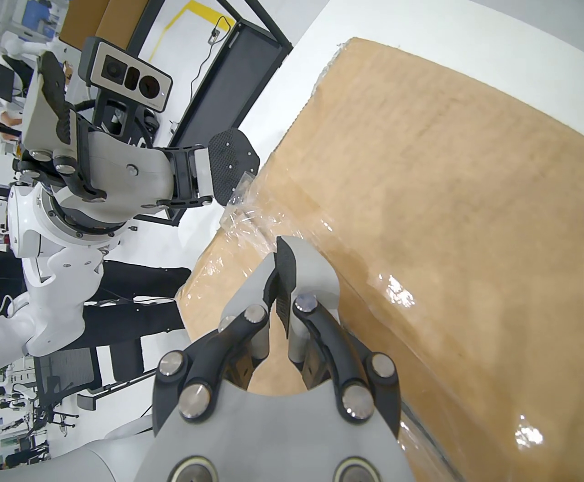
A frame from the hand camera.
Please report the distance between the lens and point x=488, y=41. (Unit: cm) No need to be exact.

roughly 21 centimeters

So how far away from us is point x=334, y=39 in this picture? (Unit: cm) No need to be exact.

roughly 32 centimeters

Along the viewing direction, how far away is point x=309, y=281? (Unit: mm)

roughly 90 millimeters

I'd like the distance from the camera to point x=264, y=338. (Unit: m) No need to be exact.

roughly 0.08 meters

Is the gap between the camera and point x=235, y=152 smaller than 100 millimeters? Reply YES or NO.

NO

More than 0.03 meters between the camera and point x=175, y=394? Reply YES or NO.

YES

